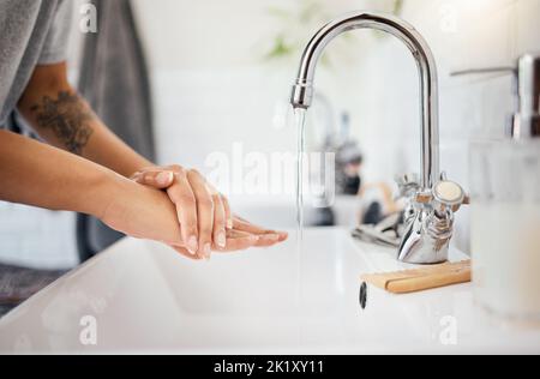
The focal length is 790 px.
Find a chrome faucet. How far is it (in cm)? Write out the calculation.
Pixel: (432, 184)
Opposite edges: (351, 13), (447, 258)
Apparent size = √((447 − 351)² + (258 − 13)²) = 263 px
Physical size ≈ 28.0 cm
Depth = focal length × physical size ÷ apparent size = 790 × 28.0 ÷ 263 = 84.1 cm
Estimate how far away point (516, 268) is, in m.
0.680
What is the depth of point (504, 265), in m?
0.684
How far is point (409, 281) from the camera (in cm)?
78.7
